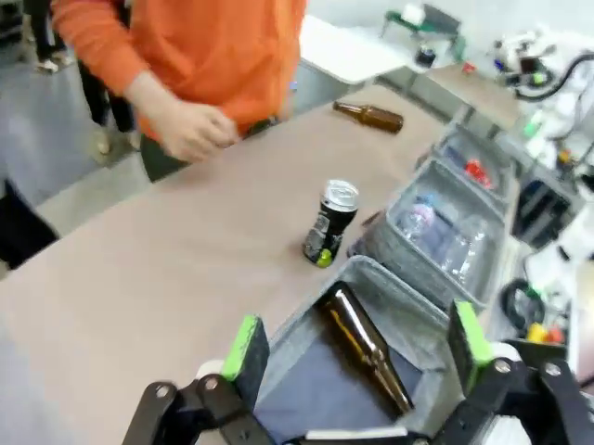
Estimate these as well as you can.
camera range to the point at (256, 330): 13 centimeters.
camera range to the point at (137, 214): 48 centimeters.
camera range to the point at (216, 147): 50 centimeters.
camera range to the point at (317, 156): 70 centimeters.
